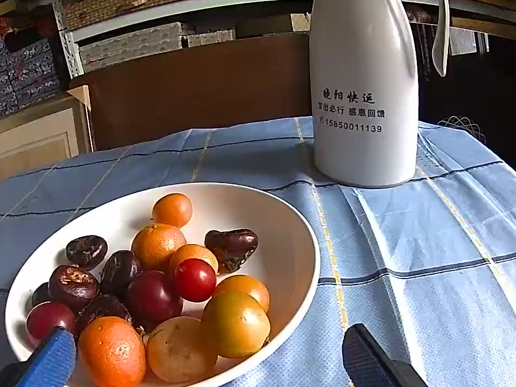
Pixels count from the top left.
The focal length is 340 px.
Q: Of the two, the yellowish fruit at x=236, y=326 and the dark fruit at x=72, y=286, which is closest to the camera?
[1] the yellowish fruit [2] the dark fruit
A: 1
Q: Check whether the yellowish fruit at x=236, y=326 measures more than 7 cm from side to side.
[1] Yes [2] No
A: 2
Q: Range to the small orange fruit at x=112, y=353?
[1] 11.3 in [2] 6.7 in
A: 2
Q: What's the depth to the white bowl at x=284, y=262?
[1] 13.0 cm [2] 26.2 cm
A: 2
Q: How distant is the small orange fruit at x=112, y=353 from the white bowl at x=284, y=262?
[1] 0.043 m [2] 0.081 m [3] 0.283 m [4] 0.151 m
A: 4
